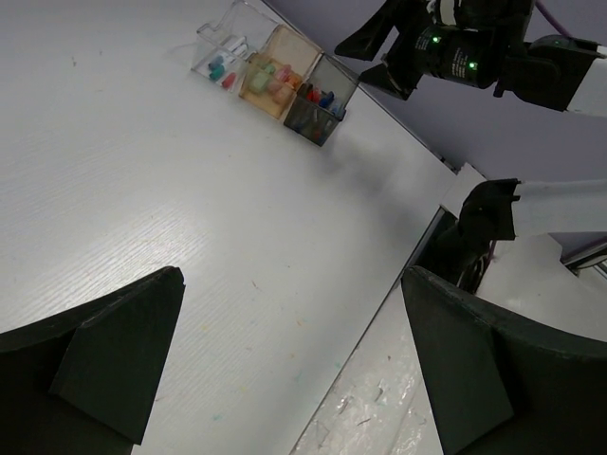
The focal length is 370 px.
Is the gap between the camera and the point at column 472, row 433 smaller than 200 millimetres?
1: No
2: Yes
2
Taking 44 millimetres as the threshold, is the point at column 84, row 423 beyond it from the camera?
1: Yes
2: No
1
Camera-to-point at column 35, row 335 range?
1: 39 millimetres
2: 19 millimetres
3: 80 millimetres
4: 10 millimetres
3
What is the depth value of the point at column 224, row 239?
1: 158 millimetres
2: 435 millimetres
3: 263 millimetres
2
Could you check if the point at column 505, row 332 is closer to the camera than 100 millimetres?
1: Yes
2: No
1
